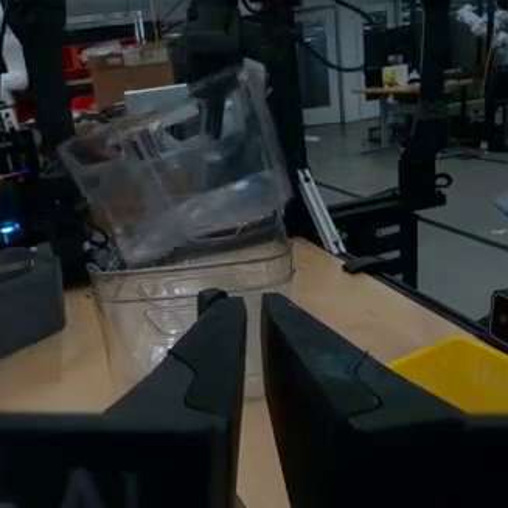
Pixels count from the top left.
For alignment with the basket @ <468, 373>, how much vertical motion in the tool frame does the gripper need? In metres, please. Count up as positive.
-0.160
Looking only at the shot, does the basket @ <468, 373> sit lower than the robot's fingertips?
yes
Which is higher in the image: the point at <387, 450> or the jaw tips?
the jaw tips
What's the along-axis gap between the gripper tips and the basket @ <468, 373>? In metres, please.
0.204
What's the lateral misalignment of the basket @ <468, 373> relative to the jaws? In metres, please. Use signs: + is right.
0.169
